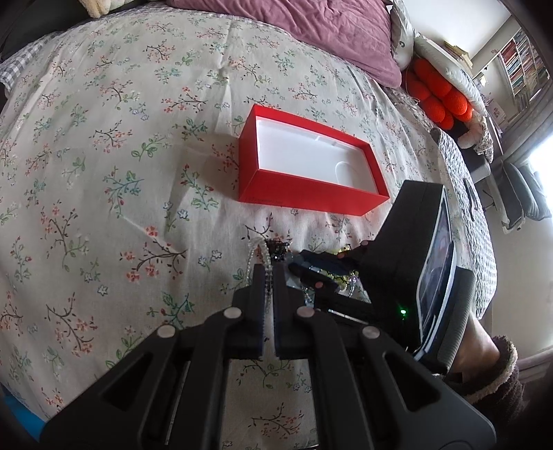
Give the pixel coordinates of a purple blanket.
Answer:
(328, 35)

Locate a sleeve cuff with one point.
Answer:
(494, 374)

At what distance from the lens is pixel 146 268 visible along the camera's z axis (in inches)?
6.06

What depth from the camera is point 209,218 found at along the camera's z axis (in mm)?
195

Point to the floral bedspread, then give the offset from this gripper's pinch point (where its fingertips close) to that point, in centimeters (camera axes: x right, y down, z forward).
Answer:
(121, 173), offset (-14.6, -7.9, 4.2)

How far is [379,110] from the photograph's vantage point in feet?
1.341

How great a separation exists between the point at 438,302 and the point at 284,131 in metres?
0.225

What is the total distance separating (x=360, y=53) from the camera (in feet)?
1.610

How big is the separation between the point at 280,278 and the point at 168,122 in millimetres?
219

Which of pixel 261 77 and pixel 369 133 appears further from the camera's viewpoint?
pixel 369 133

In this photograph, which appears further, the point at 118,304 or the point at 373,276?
the point at 118,304

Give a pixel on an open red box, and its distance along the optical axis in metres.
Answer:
[311,197], 0.221 metres

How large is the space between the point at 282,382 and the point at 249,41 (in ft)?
1.695

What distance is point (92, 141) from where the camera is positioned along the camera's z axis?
0.555 feet

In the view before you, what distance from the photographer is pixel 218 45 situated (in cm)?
27.4

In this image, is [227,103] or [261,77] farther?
[261,77]

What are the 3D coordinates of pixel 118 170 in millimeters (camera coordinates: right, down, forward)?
(-150, -47, 173)

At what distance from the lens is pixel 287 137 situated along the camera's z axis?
0.233 metres

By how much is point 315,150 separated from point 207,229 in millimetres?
156

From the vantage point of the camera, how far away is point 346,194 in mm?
222

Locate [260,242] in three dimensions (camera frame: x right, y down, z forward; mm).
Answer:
(-7, 24, 207)
